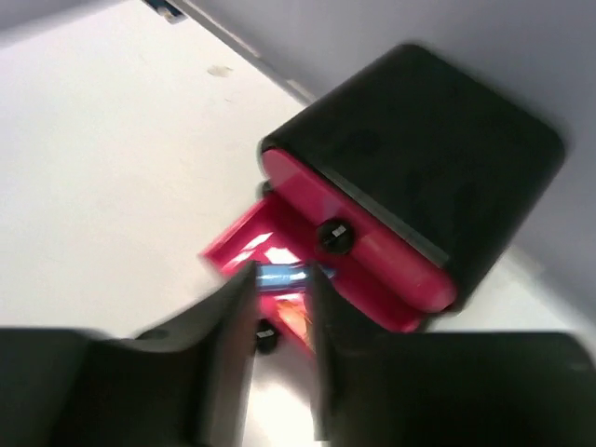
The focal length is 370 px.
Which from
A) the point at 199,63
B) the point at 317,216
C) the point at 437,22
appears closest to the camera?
the point at 317,216

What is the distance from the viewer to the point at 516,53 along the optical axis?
0.328 meters

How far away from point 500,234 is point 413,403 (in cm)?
24.9

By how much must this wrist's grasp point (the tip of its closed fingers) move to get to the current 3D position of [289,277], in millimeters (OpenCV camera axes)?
(-2, 26, 170)

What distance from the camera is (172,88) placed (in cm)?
54.7

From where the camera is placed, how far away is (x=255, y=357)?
0.368 meters

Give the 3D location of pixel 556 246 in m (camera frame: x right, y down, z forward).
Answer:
(0.299, 0.020, 0.417)

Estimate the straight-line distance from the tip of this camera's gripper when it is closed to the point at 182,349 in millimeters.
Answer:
90

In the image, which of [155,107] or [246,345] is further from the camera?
[155,107]

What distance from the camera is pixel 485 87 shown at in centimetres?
31.7

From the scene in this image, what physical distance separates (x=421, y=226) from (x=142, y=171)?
37.1cm

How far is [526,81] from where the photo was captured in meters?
0.336

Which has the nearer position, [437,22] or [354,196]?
[354,196]

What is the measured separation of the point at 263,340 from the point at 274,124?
336mm

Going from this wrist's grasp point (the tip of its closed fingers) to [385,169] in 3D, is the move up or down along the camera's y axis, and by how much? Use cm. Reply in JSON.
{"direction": "up", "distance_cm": 5.9}

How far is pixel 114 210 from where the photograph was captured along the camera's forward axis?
43.8 cm

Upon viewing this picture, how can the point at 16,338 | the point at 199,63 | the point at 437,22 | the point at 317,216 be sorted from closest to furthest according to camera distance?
the point at 16,338 → the point at 317,216 → the point at 437,22 → the point at 199,63

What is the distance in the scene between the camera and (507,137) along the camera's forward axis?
0.934ft

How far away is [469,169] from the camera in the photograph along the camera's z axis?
26.5cm

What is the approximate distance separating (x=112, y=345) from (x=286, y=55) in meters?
0.599

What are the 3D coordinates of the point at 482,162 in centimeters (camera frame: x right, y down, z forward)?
(13.7, -4.9, 26.9)

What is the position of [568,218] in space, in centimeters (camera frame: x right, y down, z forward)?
(29.0, -1.1, 38.6)

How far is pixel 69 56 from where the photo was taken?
56.8 cm

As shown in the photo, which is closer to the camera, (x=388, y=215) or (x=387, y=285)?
(x=388, y=215)

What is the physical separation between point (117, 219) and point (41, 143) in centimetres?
16.9

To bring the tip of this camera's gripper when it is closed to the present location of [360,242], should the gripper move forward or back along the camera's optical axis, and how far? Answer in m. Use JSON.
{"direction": "forward", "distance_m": 0.122}

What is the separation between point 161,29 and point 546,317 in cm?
71.0
